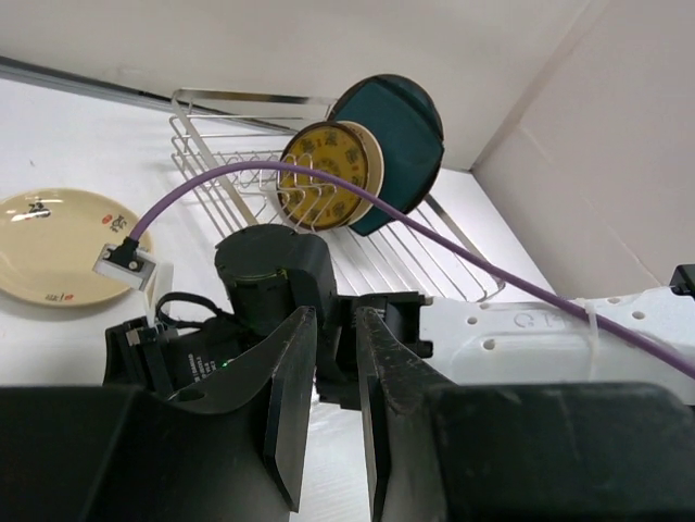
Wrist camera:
Is pixel (53, 216) nearer the camera than pixel (312, 290) is?
[A] Yes
[B] No
Answer: B
How much distance separates the camera from pixel (526, 149)?
[A] 0.97 metres
[B] 0.23 metres
[C] 0.47 metres
Answer: A
What's the as-the-crow-flies distance from pixel (312, 290) to pixel (365, 56)?
[A] 2.26 metres
[B] 0.60 metres
[C] 0.31 metres
[D] 1.17 metres
Answer: B
